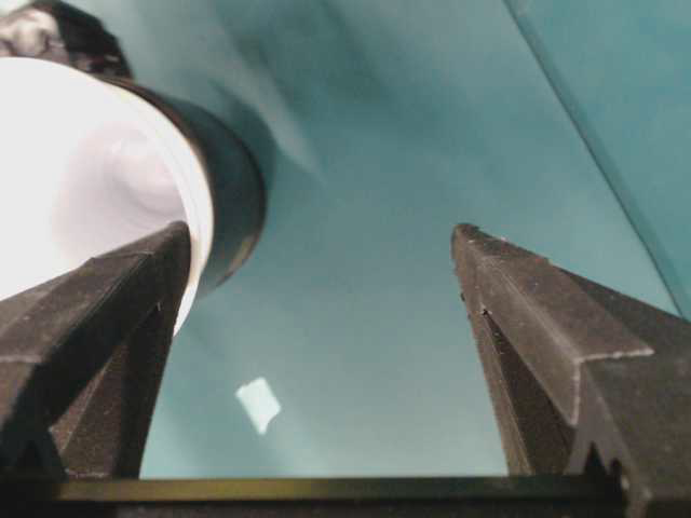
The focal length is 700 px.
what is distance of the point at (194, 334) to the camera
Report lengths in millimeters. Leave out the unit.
271

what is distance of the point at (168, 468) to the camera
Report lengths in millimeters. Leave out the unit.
280

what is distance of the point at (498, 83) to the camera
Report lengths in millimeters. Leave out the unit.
243

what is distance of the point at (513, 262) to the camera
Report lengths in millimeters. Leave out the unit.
122

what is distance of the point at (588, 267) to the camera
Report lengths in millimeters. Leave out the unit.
246

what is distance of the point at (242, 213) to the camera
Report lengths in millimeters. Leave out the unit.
235

